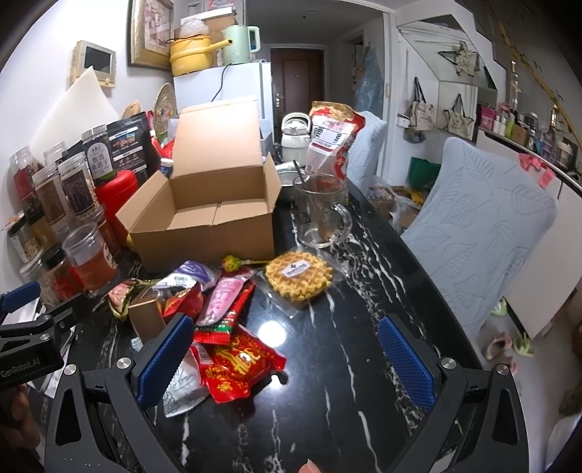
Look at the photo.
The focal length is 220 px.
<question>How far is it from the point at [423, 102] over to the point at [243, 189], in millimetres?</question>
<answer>2069 mm</answer>
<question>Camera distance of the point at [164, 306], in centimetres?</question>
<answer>20 cm</answer>
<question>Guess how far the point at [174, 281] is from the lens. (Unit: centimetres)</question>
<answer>25 cm</answer>
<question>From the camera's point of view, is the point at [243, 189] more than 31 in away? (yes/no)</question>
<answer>no</answer>
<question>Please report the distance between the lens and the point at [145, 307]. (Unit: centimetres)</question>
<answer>19 cm</answer>
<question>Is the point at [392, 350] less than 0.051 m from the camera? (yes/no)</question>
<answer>no</answer>
